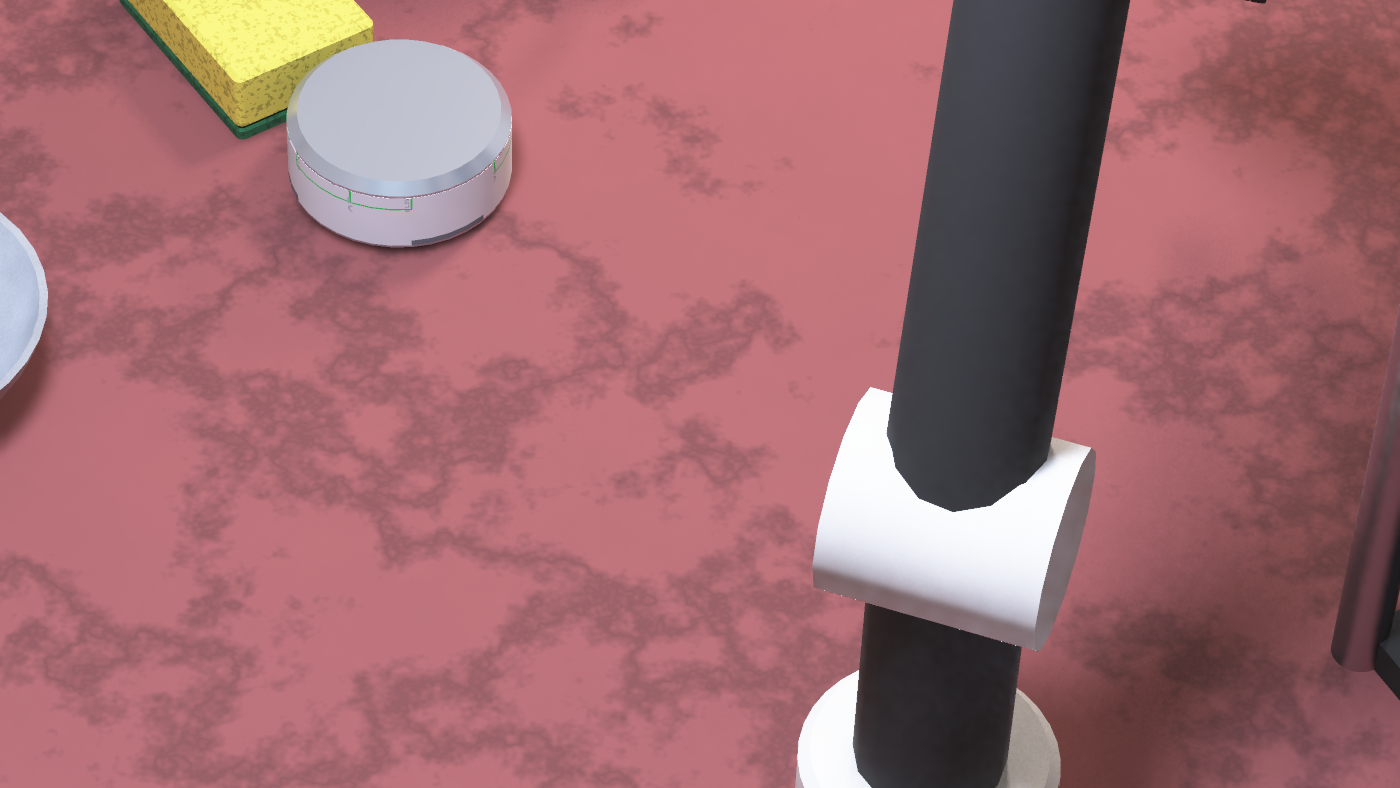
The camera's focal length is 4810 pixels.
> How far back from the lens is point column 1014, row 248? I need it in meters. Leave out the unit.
1.44
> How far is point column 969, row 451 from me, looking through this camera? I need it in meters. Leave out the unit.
1.48
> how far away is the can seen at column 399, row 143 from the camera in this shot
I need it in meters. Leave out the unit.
1.80
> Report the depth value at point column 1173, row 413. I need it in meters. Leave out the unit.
1.77
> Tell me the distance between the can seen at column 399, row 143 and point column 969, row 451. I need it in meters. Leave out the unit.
0.39
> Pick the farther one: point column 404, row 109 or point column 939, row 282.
point column 404, row 109
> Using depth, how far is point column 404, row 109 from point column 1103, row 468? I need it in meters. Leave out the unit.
0.30
